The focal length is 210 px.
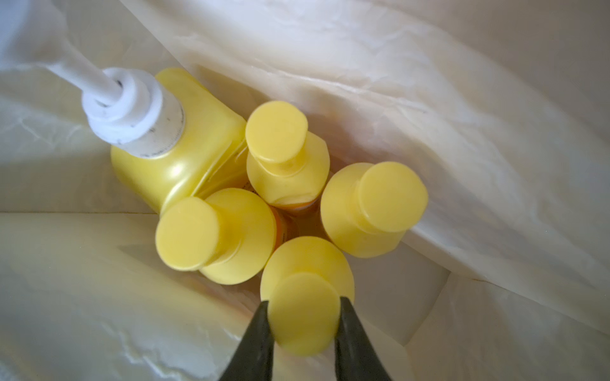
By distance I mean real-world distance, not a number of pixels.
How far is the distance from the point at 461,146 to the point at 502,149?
1.5 cm

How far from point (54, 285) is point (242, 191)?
0.287 feet

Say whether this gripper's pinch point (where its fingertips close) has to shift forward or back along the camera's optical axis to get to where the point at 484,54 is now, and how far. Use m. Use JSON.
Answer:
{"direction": "back", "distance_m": 0.032}

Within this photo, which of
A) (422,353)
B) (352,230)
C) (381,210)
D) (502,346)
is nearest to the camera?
(381,210)

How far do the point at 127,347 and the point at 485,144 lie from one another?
16.8cm

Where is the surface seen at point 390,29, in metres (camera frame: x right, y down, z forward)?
(0.029, -0.050, 0.071)

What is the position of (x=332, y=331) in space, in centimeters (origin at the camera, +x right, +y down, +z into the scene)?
(1.0, 4.7, 7.6)

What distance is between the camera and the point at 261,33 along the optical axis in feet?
0.304

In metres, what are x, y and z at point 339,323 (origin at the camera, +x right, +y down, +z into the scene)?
(0.013, 0.048, 0.082)

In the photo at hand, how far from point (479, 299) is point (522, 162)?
0.746 ft

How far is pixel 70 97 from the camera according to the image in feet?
0.346

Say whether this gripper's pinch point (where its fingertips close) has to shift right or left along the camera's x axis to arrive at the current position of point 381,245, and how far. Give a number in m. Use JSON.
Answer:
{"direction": "right", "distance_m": 0.040}

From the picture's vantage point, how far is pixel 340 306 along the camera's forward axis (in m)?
0.086

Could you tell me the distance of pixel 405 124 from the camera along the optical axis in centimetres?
10.6

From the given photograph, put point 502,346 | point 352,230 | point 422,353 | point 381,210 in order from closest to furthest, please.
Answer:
point 381,210, point 352,230, point 502,346, point 422,353

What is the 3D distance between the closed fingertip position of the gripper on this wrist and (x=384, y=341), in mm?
248

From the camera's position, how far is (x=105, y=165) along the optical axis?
14.0cm

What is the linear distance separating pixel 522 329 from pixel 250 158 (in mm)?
259

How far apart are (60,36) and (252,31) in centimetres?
6.2

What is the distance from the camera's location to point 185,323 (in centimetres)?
10.7

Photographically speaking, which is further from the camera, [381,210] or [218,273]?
[218,273]

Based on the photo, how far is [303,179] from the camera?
0.119m

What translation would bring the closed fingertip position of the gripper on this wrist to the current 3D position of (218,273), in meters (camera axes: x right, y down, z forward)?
(-0.047, -0.008, 0.022)

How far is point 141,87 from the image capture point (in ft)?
0.298

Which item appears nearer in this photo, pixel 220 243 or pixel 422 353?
pixel 220 243

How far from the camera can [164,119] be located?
3.84 inches

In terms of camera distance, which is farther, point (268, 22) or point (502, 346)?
point (502, 346)
